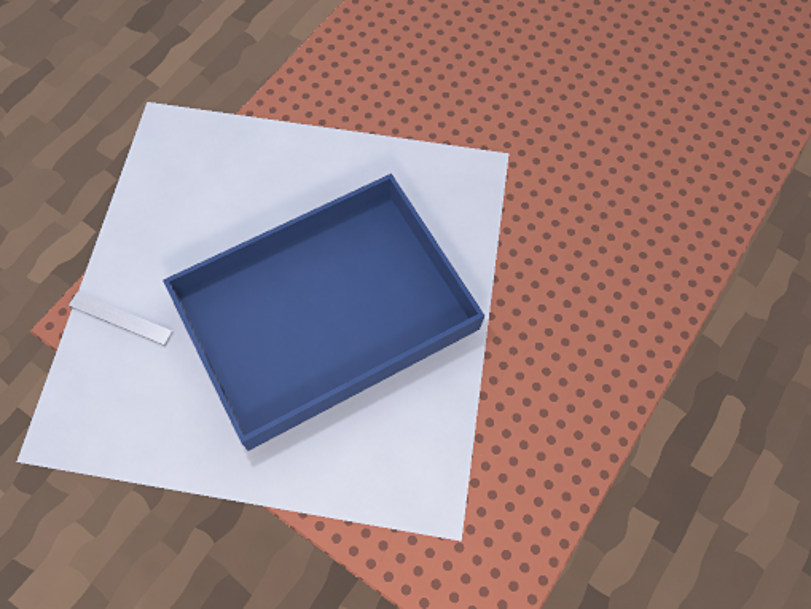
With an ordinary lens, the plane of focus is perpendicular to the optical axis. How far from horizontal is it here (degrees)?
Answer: 24°
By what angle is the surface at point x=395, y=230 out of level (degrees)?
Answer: 0°
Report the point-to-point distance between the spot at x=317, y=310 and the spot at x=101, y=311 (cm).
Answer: 20.0 cm
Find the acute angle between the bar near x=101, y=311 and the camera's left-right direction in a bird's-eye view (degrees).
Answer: 22°
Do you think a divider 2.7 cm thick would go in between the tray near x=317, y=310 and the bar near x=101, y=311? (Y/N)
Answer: N
